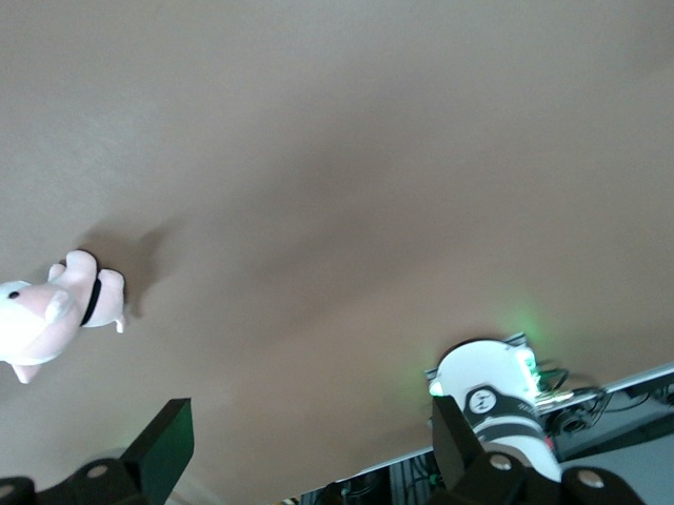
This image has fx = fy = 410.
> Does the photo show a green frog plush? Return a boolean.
false
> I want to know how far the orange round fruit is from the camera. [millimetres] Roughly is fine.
orange round fruit not visible
> Point to the puppy plush, then give the depth in millimetres.
(47, 316), 513 mm
> So how far away from us is point (253, 326) in this picture in millimetres? Roughly is fine.
696
